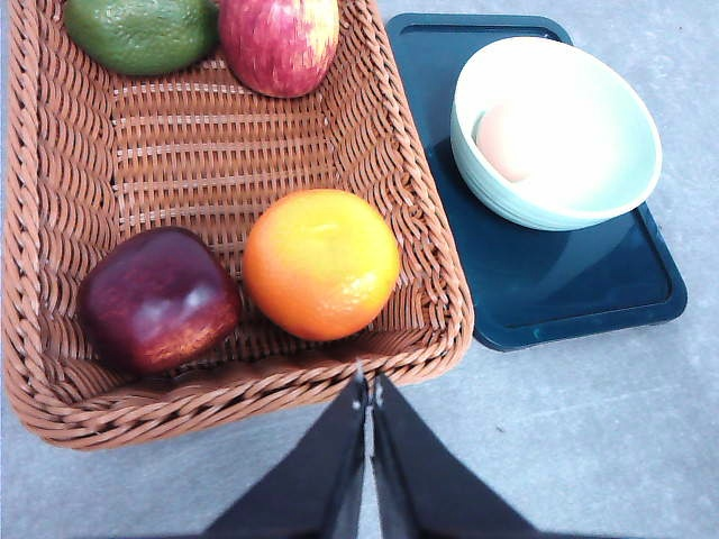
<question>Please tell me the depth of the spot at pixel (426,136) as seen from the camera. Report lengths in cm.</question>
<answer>36.4</answer>
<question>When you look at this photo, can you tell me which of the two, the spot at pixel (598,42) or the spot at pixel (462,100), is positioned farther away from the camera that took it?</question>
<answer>spot at pixel (598,42)</answer>
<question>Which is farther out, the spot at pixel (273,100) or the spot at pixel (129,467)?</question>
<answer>spot at pixel (273,100)</answer>
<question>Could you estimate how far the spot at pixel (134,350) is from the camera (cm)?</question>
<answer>21.0</answer>
